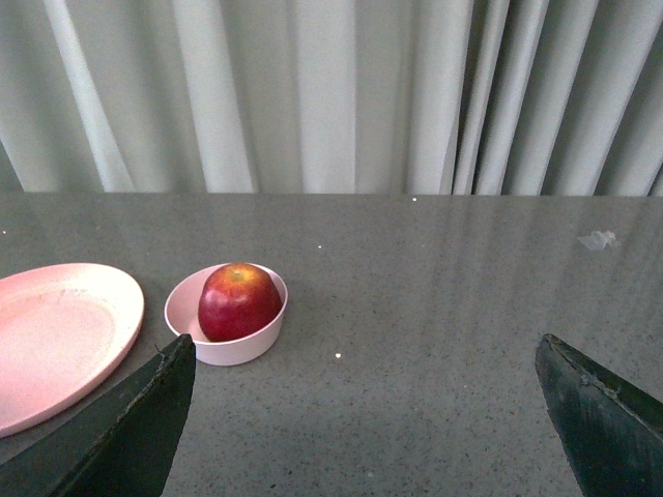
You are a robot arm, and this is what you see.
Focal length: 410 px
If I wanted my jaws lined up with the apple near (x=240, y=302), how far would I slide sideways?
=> 92 mm to the left.
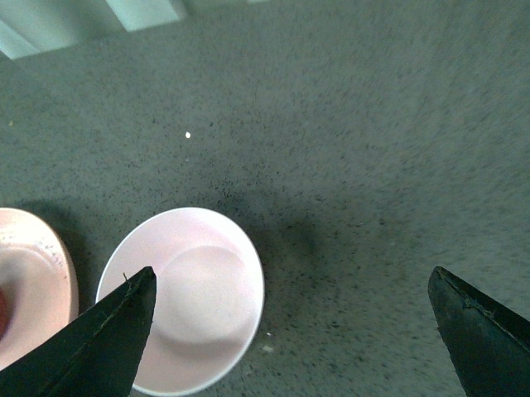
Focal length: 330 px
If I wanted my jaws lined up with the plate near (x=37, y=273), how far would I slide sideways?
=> 213 mm to the left.
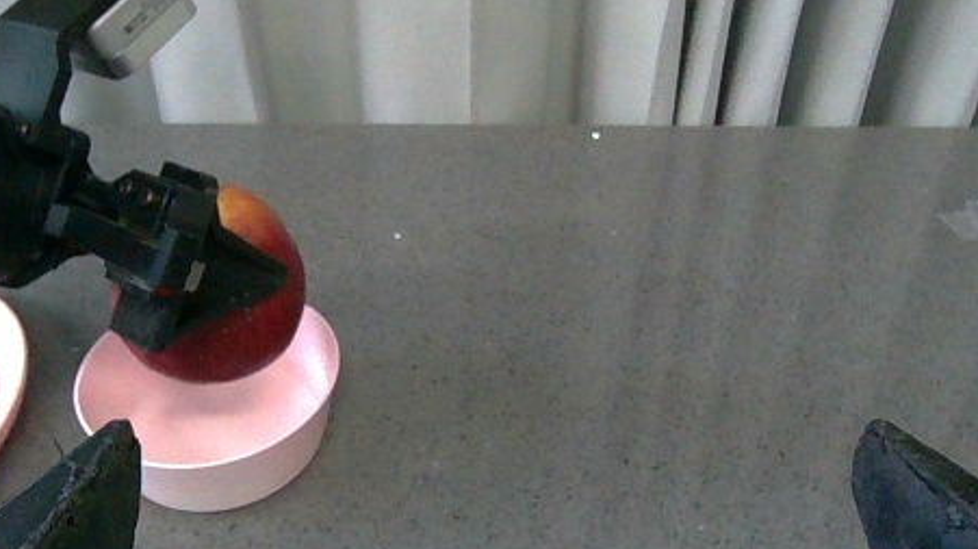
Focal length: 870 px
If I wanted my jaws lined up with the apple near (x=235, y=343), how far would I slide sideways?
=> 88 mm to the left.
